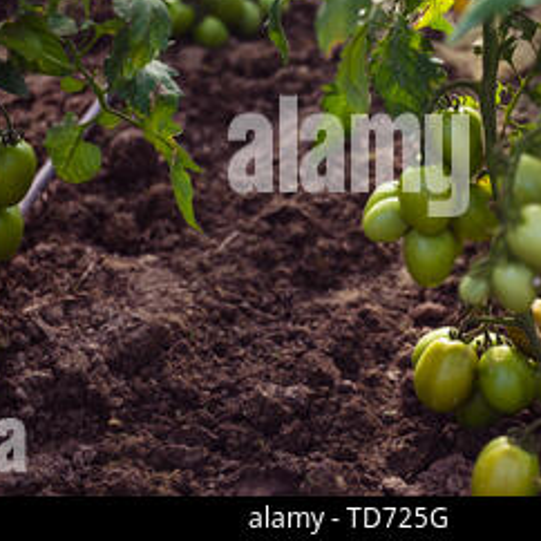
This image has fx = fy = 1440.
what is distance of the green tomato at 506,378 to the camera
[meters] That's 1.28 m.
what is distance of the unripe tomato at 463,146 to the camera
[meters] That's 1.20 m.
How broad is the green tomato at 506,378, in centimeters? Best guess: 5 cm.
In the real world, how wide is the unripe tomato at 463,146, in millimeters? Best guess: 43 mm.
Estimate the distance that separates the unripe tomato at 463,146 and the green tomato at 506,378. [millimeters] roughly 223 mm
